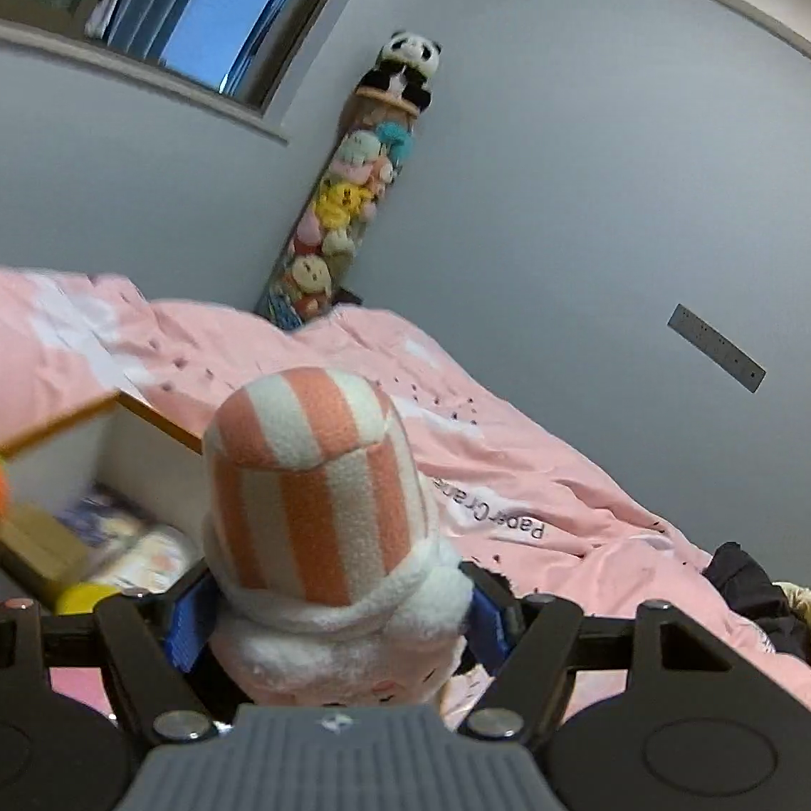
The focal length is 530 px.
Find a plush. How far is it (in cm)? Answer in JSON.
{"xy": [320, 505], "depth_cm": 9.8}
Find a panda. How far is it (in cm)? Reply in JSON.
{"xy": [409, 64], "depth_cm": 158.8}
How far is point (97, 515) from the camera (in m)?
0.370
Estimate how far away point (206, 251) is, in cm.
170.7
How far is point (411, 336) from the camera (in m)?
1.142
